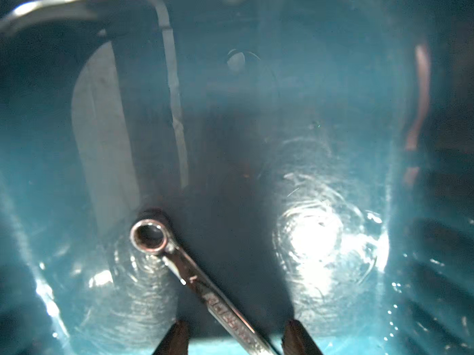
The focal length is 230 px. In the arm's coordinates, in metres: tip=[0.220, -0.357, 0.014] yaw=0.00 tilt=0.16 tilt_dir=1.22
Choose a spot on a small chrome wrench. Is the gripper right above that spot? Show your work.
Small chrome wrench: at (212, 300)
Where the gripper would land: (237, 331)
Error right in the image ≈ -0.009 m
Error up in the image ≈ 0.015 m
Image right, in the arm's axes = (cos(yaw), sin(yaw)) = (cos(0.00), sin(0.00)) = (1.000, 0.000)
Image up, in the arm's axes = (-sin(yaw), cos(yaw)) = (0.000, 1.000)
Move = error right × image right + error up × image up = -0.009 × (1.000, 0.000) + 0.015 × (0.000, 1.000) = (-0.009, 0.015) m
New position = tip + move = (0.220, -0.357) + (-0.009, 0.015) = (0.211, -0.342) m
Distance to move = √((-0.009)² + 0.015²) = 0.017 m
Lined up (within 0.02 m)? 0.017 < 0.02, so yes
